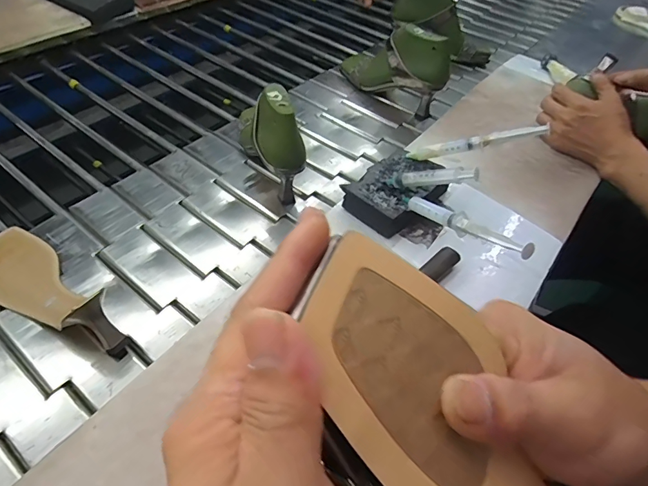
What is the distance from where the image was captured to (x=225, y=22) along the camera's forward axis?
3.429ft

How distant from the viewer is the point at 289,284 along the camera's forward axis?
0.153m

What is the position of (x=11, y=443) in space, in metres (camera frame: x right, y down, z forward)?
(-0.280, 0.180, 0.382)

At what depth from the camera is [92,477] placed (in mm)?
324

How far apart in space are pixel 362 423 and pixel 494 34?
47.59 inches

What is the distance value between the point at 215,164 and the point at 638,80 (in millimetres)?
655

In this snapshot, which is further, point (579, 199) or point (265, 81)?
point (265, 81)

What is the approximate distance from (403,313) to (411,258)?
329 millimetres

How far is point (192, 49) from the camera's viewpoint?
3.053ft

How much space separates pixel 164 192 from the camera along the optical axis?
61.1 cm

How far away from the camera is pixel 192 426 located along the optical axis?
13.1cm

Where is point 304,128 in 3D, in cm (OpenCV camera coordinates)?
(-3.4, -20.1, 74.7)

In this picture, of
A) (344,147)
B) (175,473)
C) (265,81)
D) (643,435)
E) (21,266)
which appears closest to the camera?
(175,473)

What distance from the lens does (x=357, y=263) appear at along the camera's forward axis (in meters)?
0.170

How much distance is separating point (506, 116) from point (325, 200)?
0.339 metres

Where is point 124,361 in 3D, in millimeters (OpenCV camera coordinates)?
(-207, 123, 441)

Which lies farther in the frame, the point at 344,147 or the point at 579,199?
the point at 344,147

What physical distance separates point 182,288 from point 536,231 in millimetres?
444

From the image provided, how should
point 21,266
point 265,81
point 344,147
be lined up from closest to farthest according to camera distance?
point 21,266, point 344,147, point 265,81

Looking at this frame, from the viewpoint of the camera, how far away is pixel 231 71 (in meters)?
0.880

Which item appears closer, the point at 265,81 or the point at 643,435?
the point at 643,435

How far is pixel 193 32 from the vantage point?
38.87 inches

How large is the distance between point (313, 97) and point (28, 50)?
55.3 centimetres
